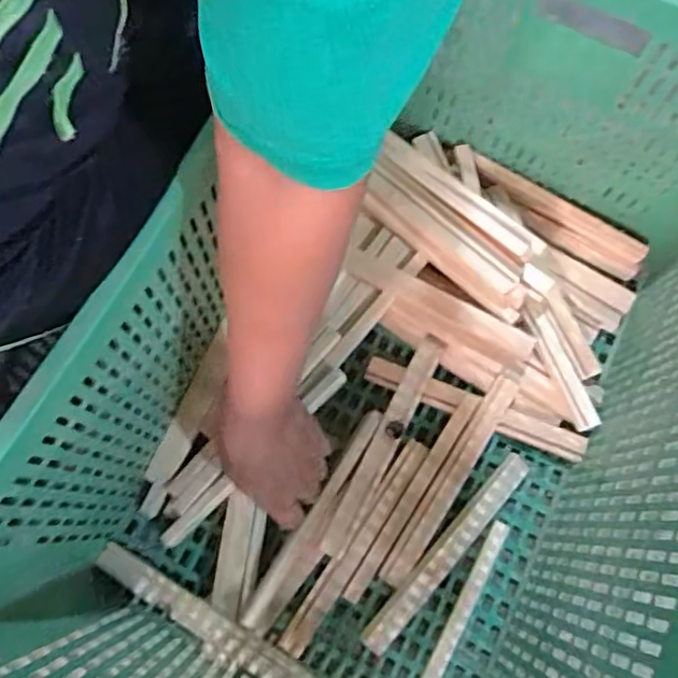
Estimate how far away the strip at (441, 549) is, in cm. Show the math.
Edges: (523, 459), (368, 648)
True size ≈ 23.4 cm
Size in the image = sqrt((523 - 368)^2 + (648 - 459)^2) = 244 px
Focal length ≈ 640 px
Depth = focal length * true size / size in the image = 640 * 23.4 / 244 = 61.4 cm
